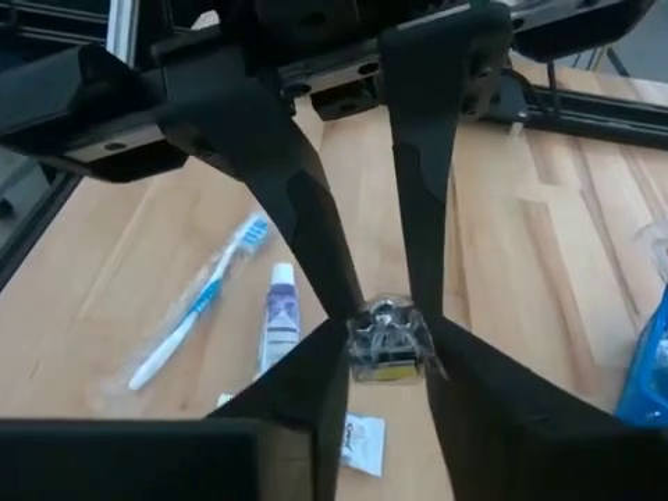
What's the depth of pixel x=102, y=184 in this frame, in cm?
About 39.4 centimeters.
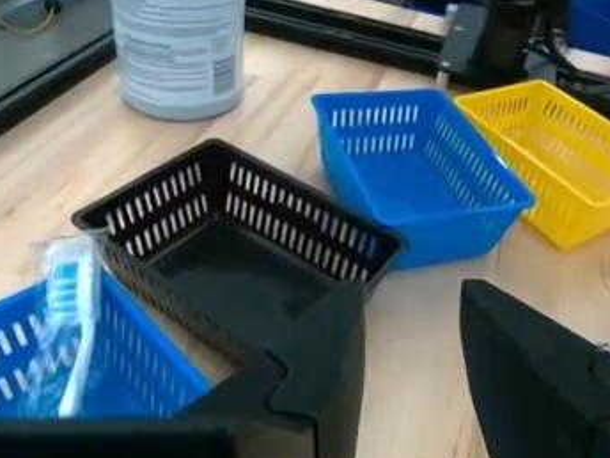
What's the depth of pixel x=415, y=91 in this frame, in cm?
About 45.2 centimeters.
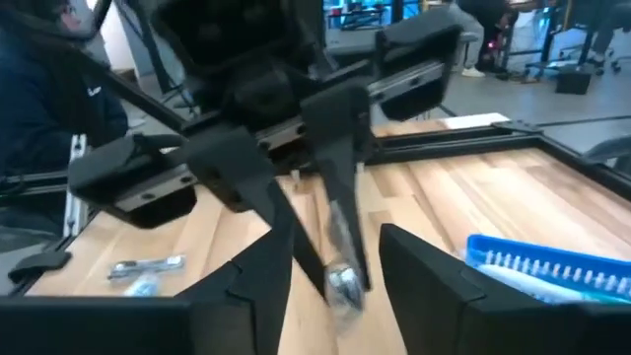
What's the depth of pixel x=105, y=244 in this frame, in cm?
About 41.4 centimeters.
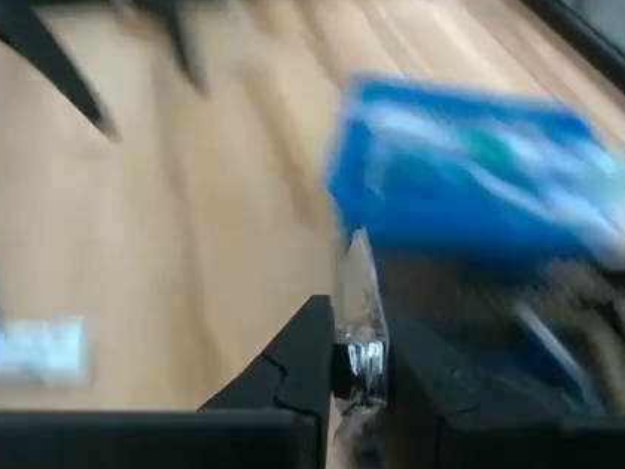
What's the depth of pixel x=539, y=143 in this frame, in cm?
About 28.6 centimeters.
